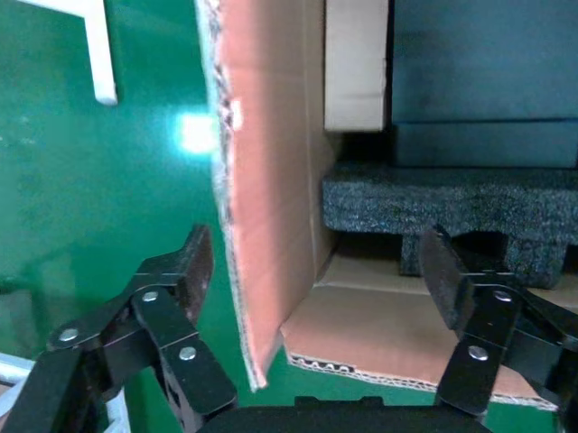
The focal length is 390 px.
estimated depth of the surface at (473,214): 315 millimeters.
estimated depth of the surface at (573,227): 298 millimeters.
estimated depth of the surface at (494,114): 345 millimeters.
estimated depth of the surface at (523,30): 317 millimeters.
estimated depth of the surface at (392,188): 330 millimeters.
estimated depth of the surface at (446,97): 351 millimeters.
